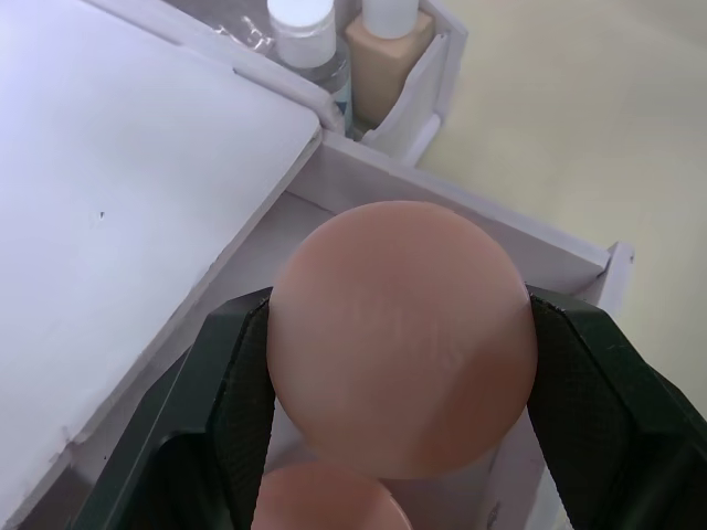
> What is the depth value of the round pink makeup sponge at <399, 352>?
Roughly 0.077 m.
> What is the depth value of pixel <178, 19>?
Roughly 0.131 m.
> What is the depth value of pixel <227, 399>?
Roughly 0.060 m.
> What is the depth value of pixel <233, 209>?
Roughly 0.110 m.
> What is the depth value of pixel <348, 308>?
Roughly 0.079 m.
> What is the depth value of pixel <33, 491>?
Roughly 0.084 m.
